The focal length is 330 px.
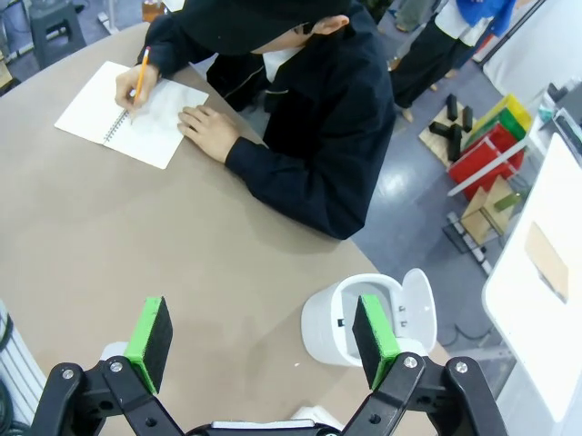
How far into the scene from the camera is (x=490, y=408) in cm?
7.0

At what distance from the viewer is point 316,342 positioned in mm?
487

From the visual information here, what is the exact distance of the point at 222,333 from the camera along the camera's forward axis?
20.05 inches

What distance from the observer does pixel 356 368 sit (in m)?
0.53

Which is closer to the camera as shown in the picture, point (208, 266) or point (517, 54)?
point (208, 266)

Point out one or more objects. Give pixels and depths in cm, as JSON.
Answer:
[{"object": "spiral-bound notebook", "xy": [124, 114], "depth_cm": 63.0}, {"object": "small white bin", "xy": [323, 325], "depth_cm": 45.9}]

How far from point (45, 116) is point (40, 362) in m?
0.53

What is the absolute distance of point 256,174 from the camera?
1.926 ft

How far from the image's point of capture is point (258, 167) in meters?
0.59

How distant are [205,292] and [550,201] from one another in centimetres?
116.4

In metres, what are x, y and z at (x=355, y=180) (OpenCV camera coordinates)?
(0.103, -0.074, 0.545)

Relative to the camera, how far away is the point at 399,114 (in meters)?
2.11

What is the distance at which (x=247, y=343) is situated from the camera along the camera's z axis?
1.681 ft

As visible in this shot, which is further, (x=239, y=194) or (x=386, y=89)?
(x=239, y=194)

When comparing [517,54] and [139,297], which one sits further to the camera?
[517,54]

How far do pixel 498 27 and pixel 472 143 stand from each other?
0.84 m

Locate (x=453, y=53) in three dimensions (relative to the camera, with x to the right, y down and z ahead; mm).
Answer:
(865, -928, 1474)

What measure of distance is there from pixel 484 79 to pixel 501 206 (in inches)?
111.22
